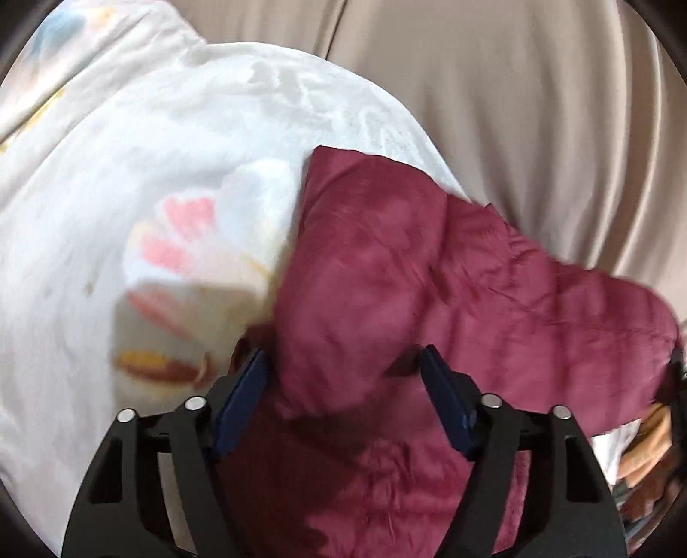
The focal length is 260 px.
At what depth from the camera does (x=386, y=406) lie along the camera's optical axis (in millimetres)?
118

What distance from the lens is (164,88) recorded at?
14.7cm

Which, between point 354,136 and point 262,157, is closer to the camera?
point 262,157

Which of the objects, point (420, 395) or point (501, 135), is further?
point (501, 135)

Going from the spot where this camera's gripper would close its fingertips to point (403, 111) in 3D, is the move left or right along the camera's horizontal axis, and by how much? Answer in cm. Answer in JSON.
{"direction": "right", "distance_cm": 6.5}

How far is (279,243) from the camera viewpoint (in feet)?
0.531

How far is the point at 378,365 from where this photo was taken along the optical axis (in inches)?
4.56

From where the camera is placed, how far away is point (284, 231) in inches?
6.54

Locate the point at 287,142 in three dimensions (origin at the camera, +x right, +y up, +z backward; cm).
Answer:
(-4.1, 10.5, -17.8)

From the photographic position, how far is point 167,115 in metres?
0.144

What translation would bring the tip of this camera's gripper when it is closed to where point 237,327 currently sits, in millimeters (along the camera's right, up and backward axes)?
(-55, 11, -1)

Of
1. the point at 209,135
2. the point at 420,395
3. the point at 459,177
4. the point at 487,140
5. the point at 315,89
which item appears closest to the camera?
the point at 420,395

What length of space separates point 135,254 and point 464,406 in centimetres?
17.1

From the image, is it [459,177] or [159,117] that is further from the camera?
[459,177]

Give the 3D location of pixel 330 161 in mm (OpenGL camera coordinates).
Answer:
(-7, 73, -149)

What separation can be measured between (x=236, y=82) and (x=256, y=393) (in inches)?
9.29

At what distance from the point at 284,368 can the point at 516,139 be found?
303 mm

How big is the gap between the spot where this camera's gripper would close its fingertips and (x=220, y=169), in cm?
14.0

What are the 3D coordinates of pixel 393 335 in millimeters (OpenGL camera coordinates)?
(23, -23, -115)

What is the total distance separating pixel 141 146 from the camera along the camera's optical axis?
13.1cm

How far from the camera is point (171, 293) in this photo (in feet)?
0.396

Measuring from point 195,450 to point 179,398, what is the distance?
0.064m

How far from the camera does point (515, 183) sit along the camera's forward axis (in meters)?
0.250

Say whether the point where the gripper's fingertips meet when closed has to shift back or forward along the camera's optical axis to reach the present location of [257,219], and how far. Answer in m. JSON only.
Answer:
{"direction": "forward", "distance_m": 0.029}

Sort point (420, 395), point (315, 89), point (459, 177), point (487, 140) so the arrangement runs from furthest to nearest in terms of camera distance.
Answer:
point (459, 177), point (487, 140), point (315, 89), point (420, 395)

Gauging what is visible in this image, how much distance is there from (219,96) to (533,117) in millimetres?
301

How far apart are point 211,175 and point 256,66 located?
131 millimetres
